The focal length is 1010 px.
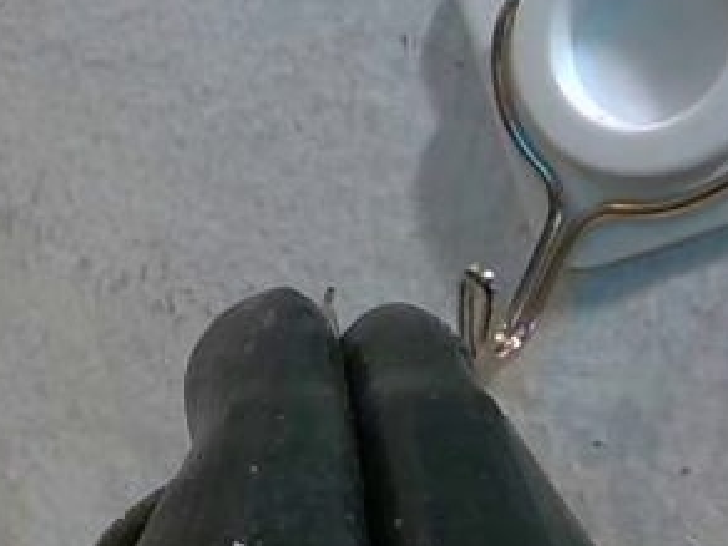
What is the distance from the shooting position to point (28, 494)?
0.20 meters

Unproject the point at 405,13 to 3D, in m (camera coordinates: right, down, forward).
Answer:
(0.006, -0.036, 0.143)

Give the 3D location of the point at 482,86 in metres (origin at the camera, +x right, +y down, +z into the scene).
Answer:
(0.016, -0.025, 0.137)

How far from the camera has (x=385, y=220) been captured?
0.482 feet

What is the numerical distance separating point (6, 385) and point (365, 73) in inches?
4.03

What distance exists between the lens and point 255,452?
0.219 feet

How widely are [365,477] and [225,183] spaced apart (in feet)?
0.33

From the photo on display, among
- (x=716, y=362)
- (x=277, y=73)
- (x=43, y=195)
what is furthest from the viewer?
(x=43, y=195)

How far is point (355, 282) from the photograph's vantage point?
150 mm

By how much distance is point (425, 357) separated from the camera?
3.30 inches

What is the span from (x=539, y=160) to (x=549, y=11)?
1.8 centimetres

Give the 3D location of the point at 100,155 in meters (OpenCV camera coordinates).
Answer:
(-0.048, -0.021, 0.180)

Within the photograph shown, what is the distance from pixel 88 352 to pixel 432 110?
83mm

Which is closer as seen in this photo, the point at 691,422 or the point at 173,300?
the point at 691,422

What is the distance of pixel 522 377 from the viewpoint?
0.14 m

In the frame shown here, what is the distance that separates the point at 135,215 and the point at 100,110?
21 mm

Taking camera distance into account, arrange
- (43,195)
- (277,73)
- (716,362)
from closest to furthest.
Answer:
(716,362) < (277,73) < (43,195)

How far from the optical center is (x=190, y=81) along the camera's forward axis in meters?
0.17

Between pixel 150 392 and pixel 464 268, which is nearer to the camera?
pixel 464 268

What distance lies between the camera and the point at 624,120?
11.9 centimetres

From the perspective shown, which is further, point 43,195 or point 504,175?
point 43,195

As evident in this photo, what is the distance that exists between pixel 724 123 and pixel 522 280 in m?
0.03

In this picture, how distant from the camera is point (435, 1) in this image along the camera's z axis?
14.0cm
